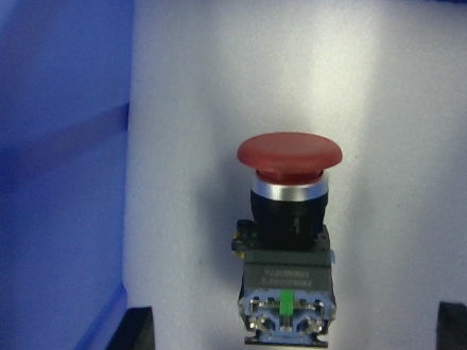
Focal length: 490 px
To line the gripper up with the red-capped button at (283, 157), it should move 0.2cm to the left and 5.0cm up.
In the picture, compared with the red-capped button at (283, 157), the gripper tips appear lower.
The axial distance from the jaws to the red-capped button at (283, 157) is 1.8cm.
